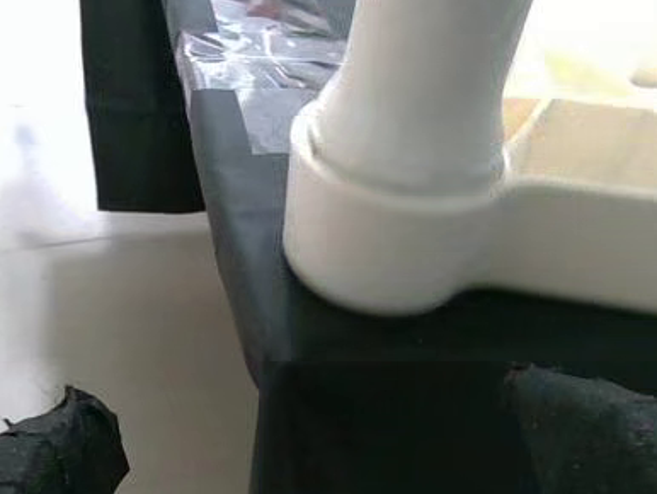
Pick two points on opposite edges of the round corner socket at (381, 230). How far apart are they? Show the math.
True size ≈ 5.6 cm
Edges: (288, 187), (480, 275)
Size in pixels = √((480 − 288)² + (275 − 187)²) = 211 px
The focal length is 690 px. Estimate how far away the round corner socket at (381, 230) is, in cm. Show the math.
Depth = focal length × true size ÷ size in pixels = 690 × 5.6 ÷ 211 = 18.3 cm
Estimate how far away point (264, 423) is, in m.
0.17
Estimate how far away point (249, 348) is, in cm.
18.1
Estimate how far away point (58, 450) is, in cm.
8.4
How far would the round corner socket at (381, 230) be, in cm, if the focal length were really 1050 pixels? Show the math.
Depth = focal length × true size ÷ size in pixels = 1050 × 5.6 ÷ 211 = 27.9 cm
